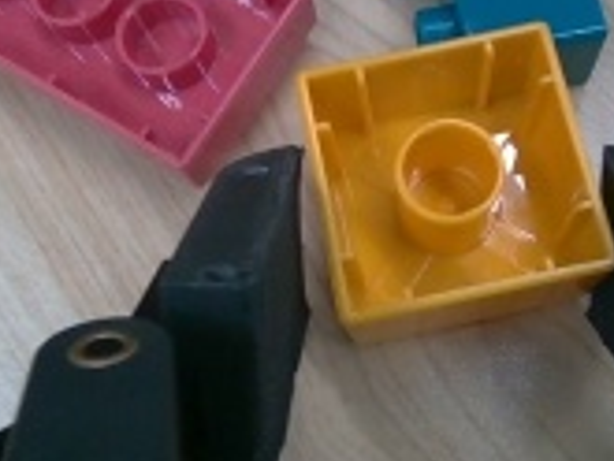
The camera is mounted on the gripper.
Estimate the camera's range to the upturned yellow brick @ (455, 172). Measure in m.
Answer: From where the picture was taken, the upturned yellow brick @ (455, 172) is about 0.094 m away.
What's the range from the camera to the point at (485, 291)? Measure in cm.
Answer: Measured from the camera, the point at (485, 291) is 7.9 cm away.
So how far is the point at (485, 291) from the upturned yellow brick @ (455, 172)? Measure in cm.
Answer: The real-world distance between the point at (485, 291) and the upturned yellow brick @ (455, 172) is approximately 2.0 cm.
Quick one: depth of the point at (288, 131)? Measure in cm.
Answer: The camera is separated from the point at (288, 131) by 12.0 cm.
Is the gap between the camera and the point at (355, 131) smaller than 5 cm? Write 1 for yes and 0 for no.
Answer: 0
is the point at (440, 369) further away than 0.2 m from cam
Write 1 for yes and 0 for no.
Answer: 0
